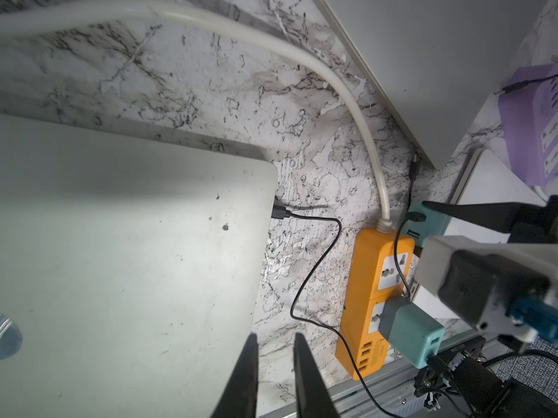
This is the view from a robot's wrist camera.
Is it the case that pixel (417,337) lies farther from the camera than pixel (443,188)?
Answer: No
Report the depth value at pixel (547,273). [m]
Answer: 0.110 m
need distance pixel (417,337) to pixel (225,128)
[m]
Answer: 0.224 m
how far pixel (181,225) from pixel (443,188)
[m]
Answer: 0.292 m
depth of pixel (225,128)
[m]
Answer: 0.151 m
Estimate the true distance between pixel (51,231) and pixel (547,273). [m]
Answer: 0.238 m
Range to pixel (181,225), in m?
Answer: 0.141 m
